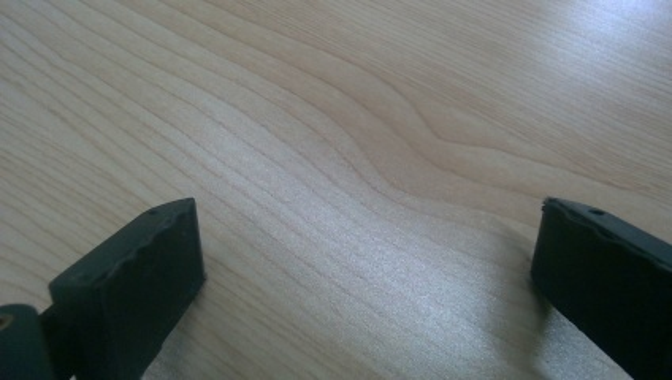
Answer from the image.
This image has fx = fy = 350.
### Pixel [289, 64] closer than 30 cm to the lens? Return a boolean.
True

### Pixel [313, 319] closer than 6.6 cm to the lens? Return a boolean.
False

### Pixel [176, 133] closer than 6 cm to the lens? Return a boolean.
False

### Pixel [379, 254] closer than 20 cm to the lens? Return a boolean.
True

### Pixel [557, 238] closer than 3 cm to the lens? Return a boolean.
False

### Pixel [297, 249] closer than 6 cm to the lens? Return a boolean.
False

